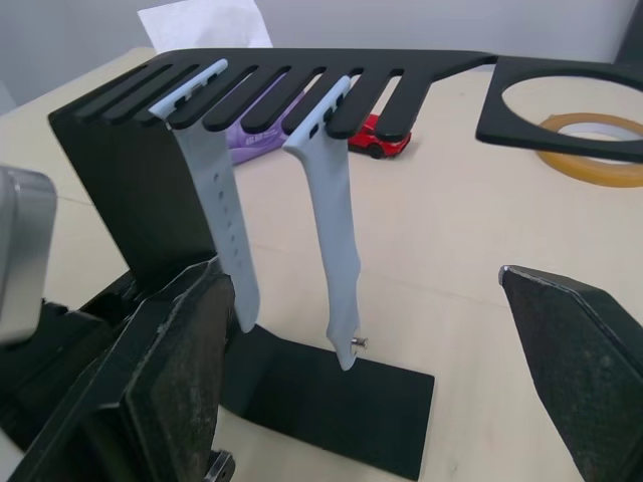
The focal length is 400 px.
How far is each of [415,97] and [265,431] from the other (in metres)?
0.183

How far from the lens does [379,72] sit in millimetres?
95

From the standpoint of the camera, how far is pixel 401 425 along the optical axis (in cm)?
19.8

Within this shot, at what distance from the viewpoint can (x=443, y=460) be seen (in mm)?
186

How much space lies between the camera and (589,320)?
0.068 meters

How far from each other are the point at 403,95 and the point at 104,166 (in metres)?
0.088

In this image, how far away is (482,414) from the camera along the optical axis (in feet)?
0.657

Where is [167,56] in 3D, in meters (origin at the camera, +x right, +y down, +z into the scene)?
(-0.048, -0.057, 0.124)

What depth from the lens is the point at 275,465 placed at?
191 millimetres

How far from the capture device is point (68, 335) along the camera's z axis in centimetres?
10.5

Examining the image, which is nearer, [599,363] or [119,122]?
[599,363]

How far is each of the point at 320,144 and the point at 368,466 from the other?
16.5 centimetres

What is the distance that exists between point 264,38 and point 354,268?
355 mm

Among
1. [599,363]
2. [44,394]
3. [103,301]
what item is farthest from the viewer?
[103,301]

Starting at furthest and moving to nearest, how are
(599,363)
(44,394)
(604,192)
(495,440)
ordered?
(604,192)
(495,440)
(44,394)
(599,363)

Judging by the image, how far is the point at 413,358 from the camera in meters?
0.227

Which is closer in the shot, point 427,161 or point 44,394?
point 44,394

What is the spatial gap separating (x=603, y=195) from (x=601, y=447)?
1.067 feet

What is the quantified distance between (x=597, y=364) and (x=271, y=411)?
0.176 m

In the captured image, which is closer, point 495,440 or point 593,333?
point 593,333

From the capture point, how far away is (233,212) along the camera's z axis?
129mm

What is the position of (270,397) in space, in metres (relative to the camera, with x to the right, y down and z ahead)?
(-0.027, 0.087, 0.215)

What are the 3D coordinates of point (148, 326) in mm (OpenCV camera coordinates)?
(-29, 15, 66)
